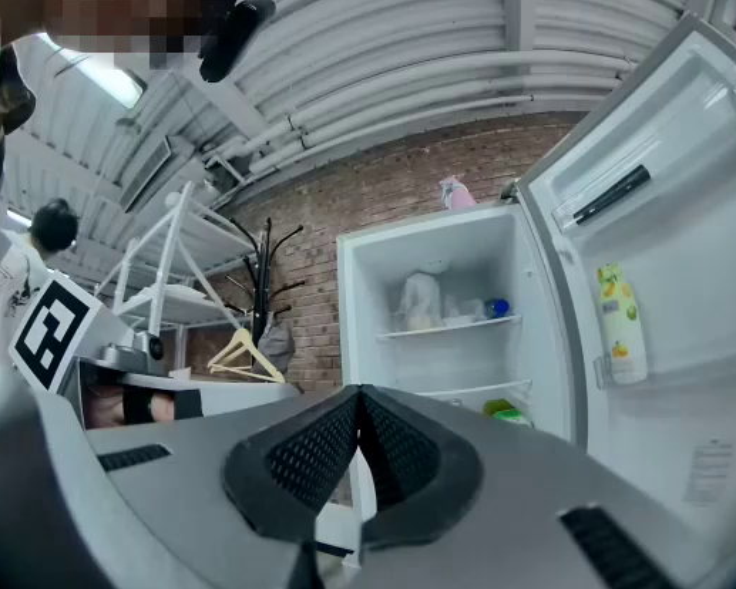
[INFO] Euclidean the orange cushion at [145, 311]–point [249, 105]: Can't see any orange cushion
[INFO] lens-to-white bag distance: 70cm
